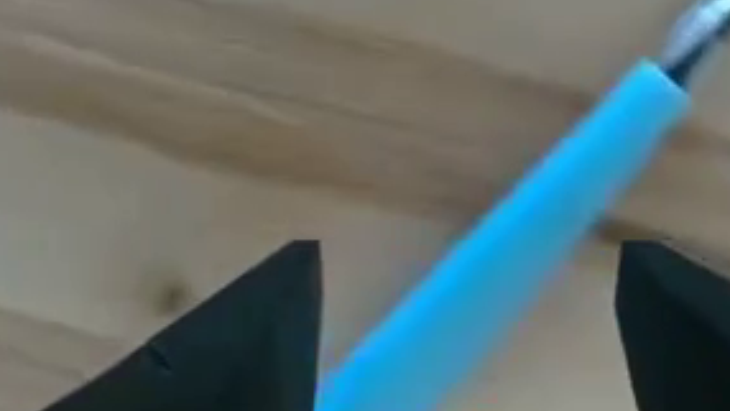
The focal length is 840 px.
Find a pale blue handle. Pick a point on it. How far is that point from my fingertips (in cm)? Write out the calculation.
Where the fingertips would meet: pixel (493, 291), depth ≈ 10.9 cm
Pale blue handle: pixel (453, 317), depth ≈ 12.8 cm
Forward = object depth − fingertip depth = 12.8 − 10.9 = 1.9 cm
Right of the fingertips ≈ -0.4 cm
Down from the fingertips ≈ 0.7 cm
Total distance = √(forward² + right² + down²) = √(1.9² + (-0.4)² + 0.7²) = 2.1 cm
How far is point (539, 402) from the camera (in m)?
0.137
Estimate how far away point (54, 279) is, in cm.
13.2
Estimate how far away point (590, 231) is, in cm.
12.9
